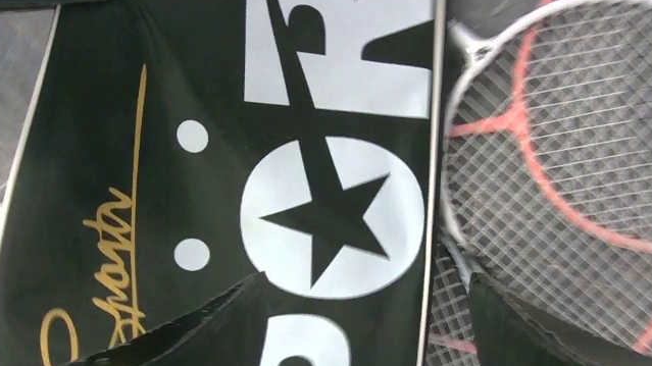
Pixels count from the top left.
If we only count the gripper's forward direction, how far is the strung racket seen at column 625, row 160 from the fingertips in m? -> 0.125 meters
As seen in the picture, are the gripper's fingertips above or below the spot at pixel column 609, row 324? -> above
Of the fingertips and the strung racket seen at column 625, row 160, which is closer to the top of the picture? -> the strung racket seen at column 625, row 160
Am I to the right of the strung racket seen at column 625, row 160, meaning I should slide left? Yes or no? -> no
